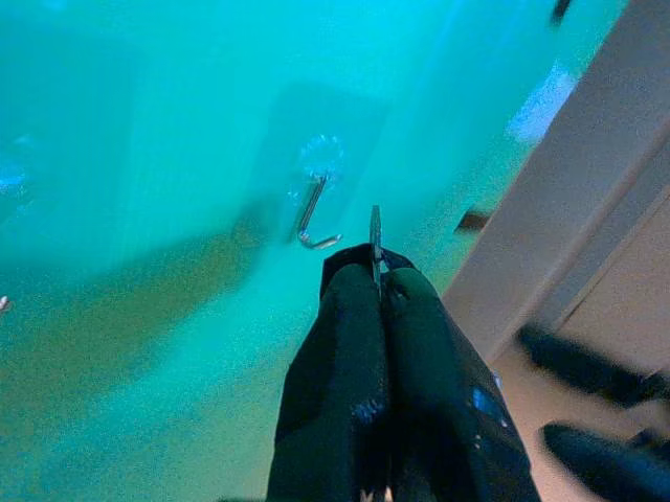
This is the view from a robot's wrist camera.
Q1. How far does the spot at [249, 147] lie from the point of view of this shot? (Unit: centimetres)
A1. 10.6 centimetres

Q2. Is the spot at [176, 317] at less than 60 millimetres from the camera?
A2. No

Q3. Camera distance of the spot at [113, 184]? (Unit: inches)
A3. 3.5 inches

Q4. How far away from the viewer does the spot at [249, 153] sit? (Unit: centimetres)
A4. 10.7 centimetres

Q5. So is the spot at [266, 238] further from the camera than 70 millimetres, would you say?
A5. Yes

